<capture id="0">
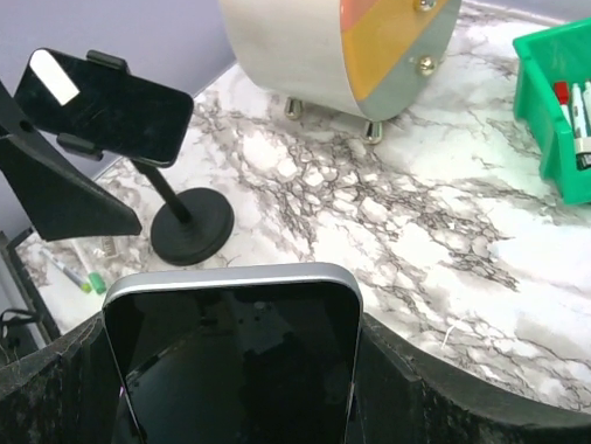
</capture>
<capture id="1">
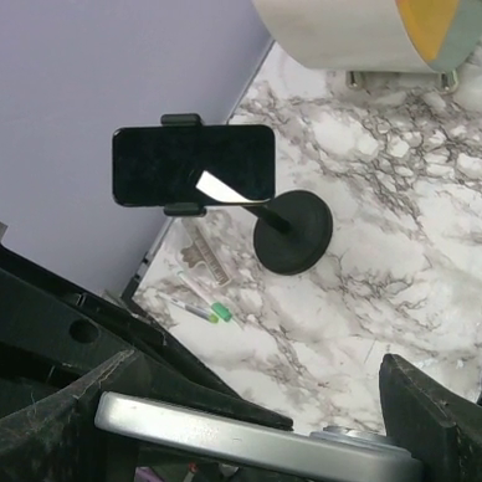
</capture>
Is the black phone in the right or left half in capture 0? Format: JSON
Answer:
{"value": "left"}
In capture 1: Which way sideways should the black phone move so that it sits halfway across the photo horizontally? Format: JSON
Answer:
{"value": "right"}
